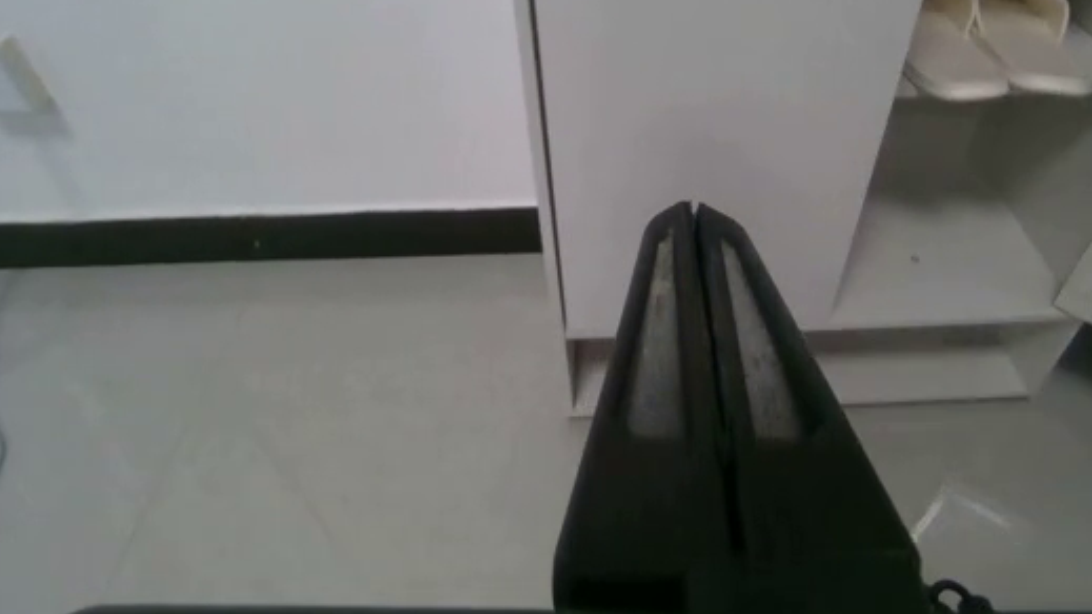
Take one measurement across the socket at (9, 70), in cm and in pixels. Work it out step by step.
Actual span: about 7.8 cm
Opposite edges: (9, 36), (9, 112)
Span in the image = 112 - 36 = 76 px
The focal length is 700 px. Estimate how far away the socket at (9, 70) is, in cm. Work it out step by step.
Distance from the camera = focal length * actual span / span in the image = 700 * 7.8 / 76 = 71.8 cm
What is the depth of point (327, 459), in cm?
69.7
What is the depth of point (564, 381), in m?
0.675
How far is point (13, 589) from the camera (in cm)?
61.0
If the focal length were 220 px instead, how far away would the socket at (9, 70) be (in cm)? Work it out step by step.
Distance from the camera = focal length * actual span / span in the image = 220 * 7.8 / 76 = 22.6 cm
